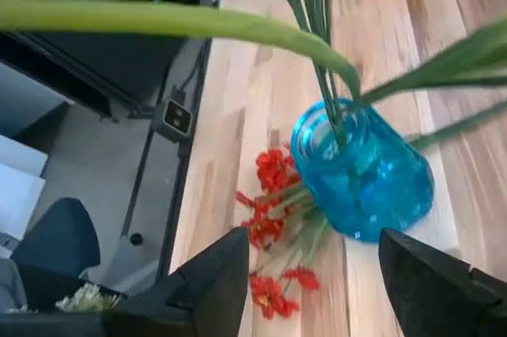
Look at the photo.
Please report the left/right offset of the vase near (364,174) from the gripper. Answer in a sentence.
The side-to-side move that centers the gripper on the vase near (364,174) is 3 centimetres to the right.
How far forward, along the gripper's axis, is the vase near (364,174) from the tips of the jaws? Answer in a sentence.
Counting only the direction the gripper points, the vase near (364,174) is ahead of the jaw tips by 8 centimetres.
